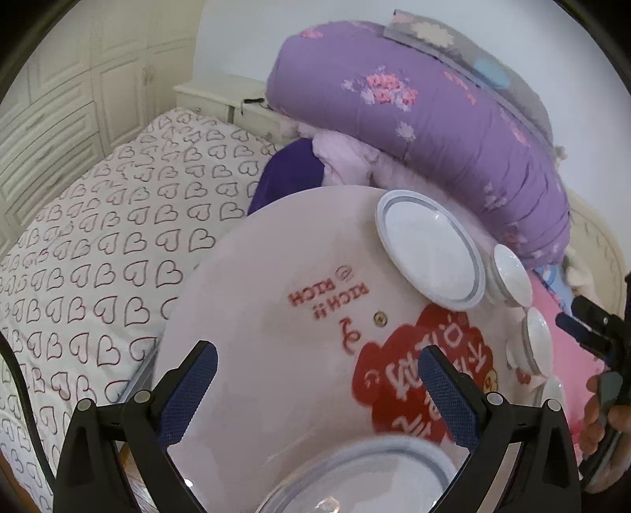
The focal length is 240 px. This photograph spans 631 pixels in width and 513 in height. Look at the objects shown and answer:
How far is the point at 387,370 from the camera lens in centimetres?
25.2

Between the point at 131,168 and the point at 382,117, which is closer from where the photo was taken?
the point at 382,117

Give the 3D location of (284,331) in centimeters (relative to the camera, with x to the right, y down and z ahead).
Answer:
(-2.9, 5.6, 24.4)

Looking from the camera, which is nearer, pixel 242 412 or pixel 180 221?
pixel 242 412

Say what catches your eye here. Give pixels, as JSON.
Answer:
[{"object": "bed", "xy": [98, 236]}]

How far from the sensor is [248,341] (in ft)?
0.75

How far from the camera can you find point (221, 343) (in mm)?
221

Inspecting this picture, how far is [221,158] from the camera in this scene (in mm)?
1081

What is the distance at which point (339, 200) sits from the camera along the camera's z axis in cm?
36.4

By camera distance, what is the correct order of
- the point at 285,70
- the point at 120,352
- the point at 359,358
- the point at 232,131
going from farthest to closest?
1. the point at 232,131
2. the point at 120,352
3. the point at 285,70
4. the point at 359,358

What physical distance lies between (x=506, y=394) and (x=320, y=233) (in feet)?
1.29

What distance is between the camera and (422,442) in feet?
0.67

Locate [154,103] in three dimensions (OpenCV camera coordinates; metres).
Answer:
(-0.995, -1.071, 1.045)

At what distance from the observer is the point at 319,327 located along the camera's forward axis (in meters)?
0.26

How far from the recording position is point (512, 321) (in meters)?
0.36

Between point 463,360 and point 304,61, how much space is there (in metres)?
0.62

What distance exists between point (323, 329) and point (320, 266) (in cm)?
7.5

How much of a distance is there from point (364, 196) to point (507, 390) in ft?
1.32
